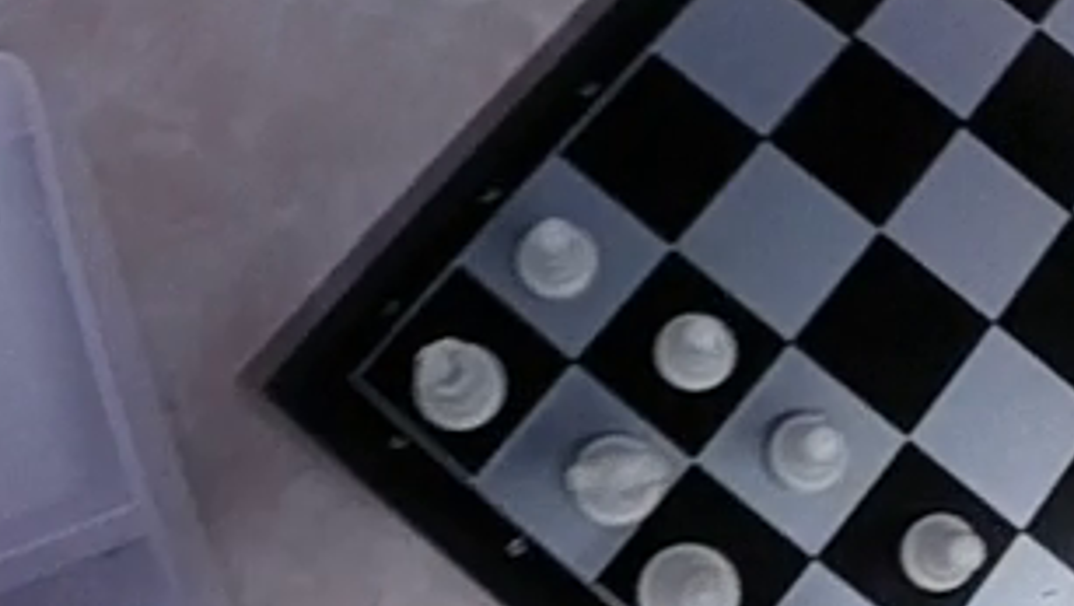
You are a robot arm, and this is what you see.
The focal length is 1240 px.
Question: Find the true width of the white pawn seen at [456, 376]. Answer in cm. Digits only.
Answer: 1.8

Question: Not the pixel distance, the real one: how far is the white pawn seen at [456, 376] from the board seen at [1009, 211] (cm)? Digits only.
Answer: 12.4

Question: camera to the white pawn seen at [456, 376] distance pls
Answer in cm. Digits only.
Answer: 24.3

Question: Say the depth of the board. Answer in cm. Digits only.
Answer: 26.5

